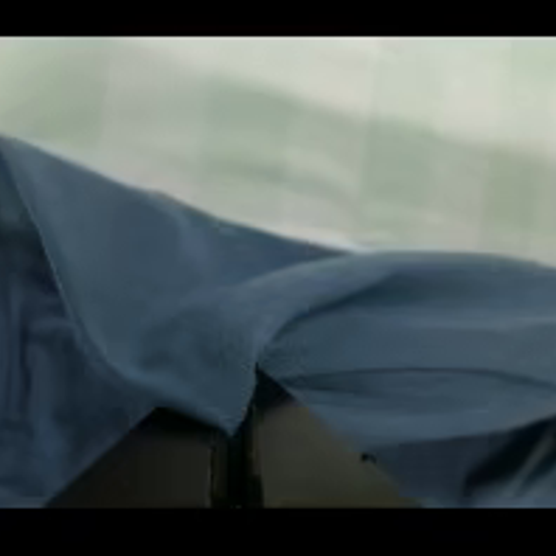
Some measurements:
### Estimate, in the real 3D scene, the distance from pixel (338, 99) to pixel (467, 169). [m]
about 0.084 metres

### Estimate, in the real 3D scene, the distance from pixel (433, 200) to pixel (77, 116). [m]
about 0.173 metres

### Estimate, in the real 3D scene, the distance from pixel (332, 164) to pixel (495, 228). [m]
about 0.107 metres

### Is pixel (332, 164) out past 0.5 metres from the camera?
no

### How far into the scene is pixel (290, 136), counting from the camera (m)?
about 0.283 metres

